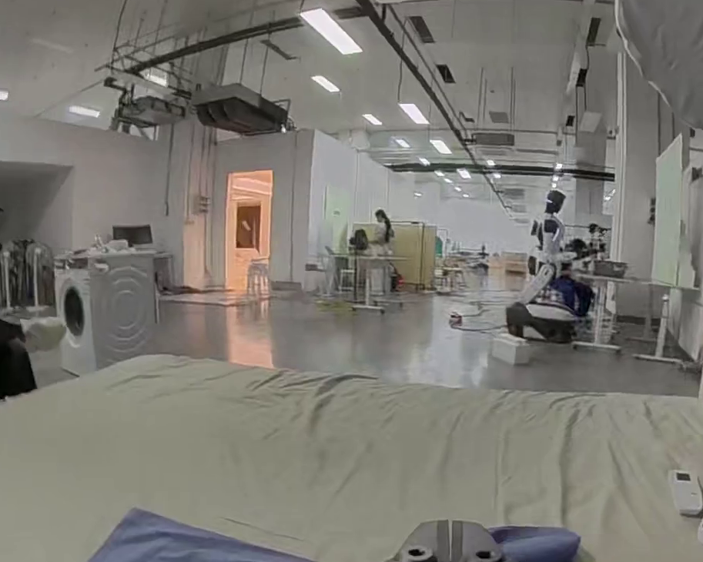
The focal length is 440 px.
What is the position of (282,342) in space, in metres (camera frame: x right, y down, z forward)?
(-0.682, 0.583, 4.267)

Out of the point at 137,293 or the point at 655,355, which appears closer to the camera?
the point at 137,293

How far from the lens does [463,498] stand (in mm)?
612

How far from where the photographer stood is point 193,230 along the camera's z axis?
8.073 m

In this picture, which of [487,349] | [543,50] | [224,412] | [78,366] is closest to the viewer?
[224,412]

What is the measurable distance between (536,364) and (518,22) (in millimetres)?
6181

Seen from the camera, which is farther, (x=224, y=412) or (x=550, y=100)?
(x=550, y=100)

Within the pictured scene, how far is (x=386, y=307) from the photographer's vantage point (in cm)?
620.6

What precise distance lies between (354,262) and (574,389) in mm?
4642

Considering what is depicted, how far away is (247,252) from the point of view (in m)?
8.302

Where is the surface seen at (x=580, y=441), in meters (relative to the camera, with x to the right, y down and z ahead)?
(0.468, 0.330, 0.772)

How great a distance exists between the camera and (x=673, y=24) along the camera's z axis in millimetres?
875

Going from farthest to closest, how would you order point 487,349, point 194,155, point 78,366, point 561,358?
point 194,155 > point 487,349 > point 561,358 > point 78,366

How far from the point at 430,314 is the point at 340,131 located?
15.633 ft

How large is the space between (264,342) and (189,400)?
10.637 feet

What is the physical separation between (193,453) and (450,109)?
27.383 feet

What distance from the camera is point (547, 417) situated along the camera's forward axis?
92.5 centimetres

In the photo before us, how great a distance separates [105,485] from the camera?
63.8 centimetres

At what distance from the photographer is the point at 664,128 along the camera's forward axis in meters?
4.852

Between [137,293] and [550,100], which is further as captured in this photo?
[550,100]

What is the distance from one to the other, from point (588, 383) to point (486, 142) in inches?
242.99

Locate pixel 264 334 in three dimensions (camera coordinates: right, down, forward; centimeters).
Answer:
(-94.9, 55.5, 468.5)

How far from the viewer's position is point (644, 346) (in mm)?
3772
